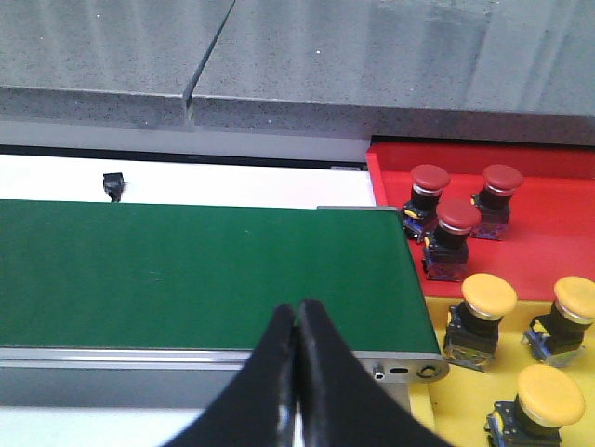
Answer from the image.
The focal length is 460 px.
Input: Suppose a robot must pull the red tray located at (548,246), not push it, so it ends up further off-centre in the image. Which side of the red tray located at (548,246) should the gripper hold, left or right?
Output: right
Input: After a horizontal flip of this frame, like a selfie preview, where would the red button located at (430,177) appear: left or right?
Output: left
